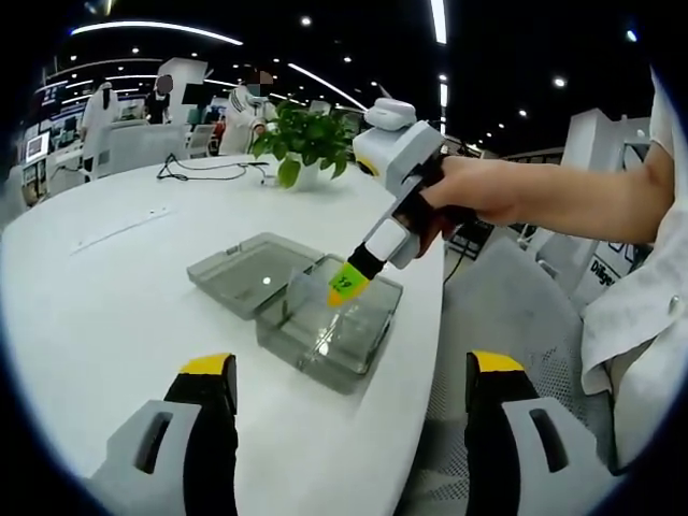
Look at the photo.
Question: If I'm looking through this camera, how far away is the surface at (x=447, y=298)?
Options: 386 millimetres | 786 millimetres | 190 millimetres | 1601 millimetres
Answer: 386 millimetres

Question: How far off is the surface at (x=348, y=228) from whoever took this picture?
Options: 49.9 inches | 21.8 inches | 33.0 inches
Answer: 21.8 inches

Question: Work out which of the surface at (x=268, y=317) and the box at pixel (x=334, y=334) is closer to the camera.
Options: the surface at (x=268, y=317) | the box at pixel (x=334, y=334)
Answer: the surface at (x=268, y=317)

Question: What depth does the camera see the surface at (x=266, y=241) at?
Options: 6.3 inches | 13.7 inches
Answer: 13.7 inches

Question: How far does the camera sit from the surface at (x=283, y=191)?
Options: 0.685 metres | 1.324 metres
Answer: 0.685 metres

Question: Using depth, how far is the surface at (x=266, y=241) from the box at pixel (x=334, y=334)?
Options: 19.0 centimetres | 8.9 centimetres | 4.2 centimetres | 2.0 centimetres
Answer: 19.0 centimetres

